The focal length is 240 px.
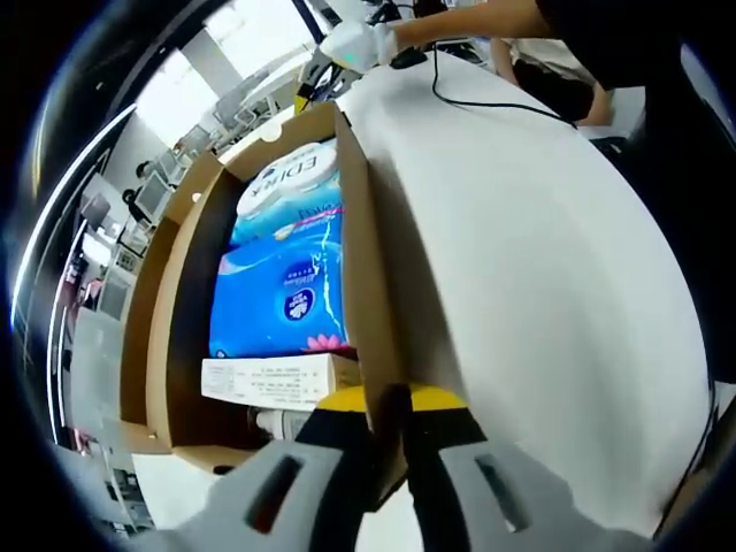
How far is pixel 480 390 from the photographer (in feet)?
0.45

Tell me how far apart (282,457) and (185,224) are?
314 millimetres

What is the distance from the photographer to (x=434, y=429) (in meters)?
0.07

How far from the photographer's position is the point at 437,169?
0.741 ft

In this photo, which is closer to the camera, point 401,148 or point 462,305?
point 462,305

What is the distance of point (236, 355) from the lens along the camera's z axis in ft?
0.45

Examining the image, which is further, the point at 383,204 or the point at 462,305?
the point at 383,204

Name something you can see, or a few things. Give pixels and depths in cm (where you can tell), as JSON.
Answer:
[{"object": "black cable", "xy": [495, 105]}, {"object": "open cardboard shoe box", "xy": [362, 289], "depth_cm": 11.5}, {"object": "white bench", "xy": [552, 265], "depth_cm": 15.1}]

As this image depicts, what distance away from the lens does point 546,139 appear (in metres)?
0.20

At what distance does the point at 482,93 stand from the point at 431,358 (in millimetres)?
377

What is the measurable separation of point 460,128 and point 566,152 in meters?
0.13

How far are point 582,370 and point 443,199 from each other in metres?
0.18

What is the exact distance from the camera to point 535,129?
21.0 cm

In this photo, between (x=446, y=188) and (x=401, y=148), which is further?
(x=401, y=148)

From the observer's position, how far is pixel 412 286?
183 mm

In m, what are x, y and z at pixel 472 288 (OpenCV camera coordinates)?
(0.063, 0.007, 0.167)

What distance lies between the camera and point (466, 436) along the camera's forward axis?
0.07m

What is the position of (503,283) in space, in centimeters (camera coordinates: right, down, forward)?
(8.5, 0.4, 16.0)
